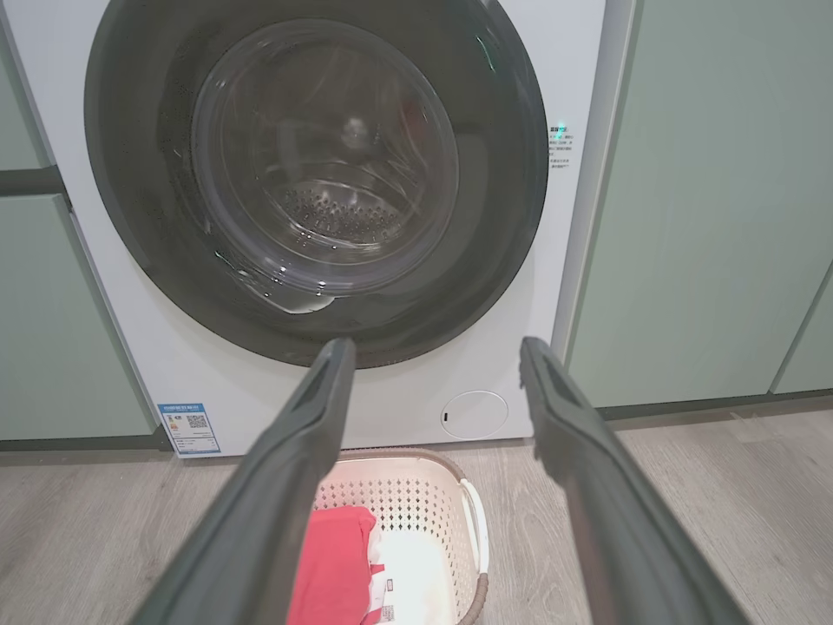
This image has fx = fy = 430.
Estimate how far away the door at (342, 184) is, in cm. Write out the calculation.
True size: about 48.0 cm
Edges: (97, 184), (546, 184)
Size in pixels = 546 - 97 = 449 px
Distance from the camera = focal length * true size / size in pixels = 430 * 48.0 / 449 = 46.0 cm
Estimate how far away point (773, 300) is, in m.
0.679
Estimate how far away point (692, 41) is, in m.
0.466
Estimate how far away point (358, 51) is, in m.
0.446
